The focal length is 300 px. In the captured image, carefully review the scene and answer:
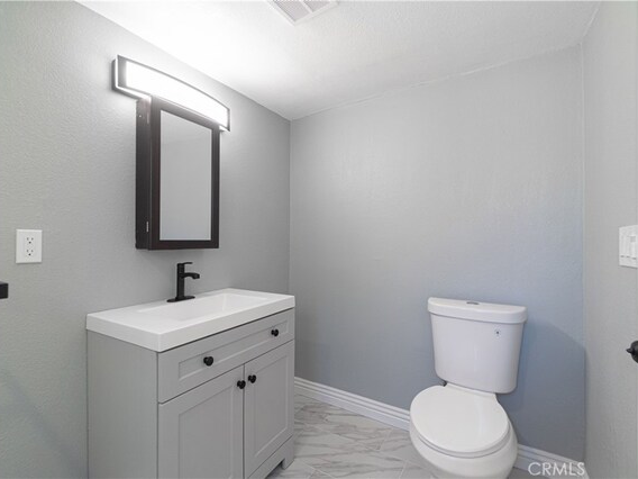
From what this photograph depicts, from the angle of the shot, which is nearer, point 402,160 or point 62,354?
point 62,354

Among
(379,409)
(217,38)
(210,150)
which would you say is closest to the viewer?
(217,38)

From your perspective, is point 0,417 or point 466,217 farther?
point 466,217

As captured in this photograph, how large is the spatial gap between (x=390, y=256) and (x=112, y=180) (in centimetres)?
160

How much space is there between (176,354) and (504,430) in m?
1.30

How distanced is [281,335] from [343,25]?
5.01ft

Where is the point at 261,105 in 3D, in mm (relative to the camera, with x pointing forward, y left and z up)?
(2187, 419, 965)

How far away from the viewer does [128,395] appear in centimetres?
109

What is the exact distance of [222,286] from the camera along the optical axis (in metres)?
1.91

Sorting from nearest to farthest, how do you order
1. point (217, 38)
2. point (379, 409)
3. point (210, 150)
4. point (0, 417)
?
1. point (0, 417)
2. point (217, 38)
3. point (210, 150)
4. point (379, 409)

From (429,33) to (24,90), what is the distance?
171cm

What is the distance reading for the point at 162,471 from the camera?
1015 millimetres

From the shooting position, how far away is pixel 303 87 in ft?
6.45

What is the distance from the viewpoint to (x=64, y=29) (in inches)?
47.3

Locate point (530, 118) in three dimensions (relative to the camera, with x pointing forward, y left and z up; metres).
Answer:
(1.63, -1.11, 0.63)

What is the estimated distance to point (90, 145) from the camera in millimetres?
1281

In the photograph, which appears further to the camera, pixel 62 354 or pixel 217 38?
pixel 217 38

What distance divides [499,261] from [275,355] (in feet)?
4.28

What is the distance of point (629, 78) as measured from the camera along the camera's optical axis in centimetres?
100

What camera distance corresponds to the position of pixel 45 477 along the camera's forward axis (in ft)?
3.75

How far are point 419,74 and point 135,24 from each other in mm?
1503

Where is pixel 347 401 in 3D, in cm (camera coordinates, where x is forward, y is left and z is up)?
(217, -20, -116)

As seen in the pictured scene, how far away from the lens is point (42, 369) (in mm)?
1135
